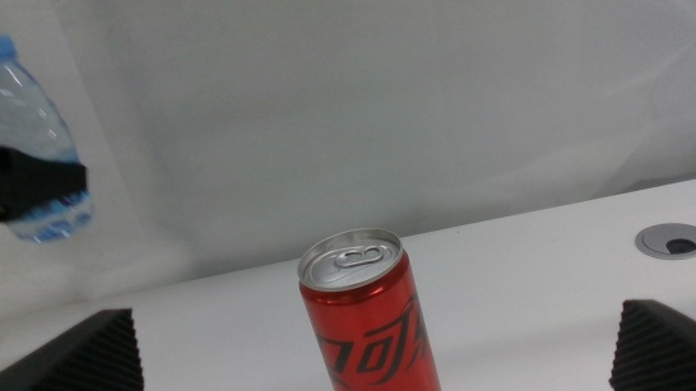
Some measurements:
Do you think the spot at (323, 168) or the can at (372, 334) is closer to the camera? can at (372, 334)
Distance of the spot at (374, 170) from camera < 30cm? No
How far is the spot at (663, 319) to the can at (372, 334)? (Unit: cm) 17.0
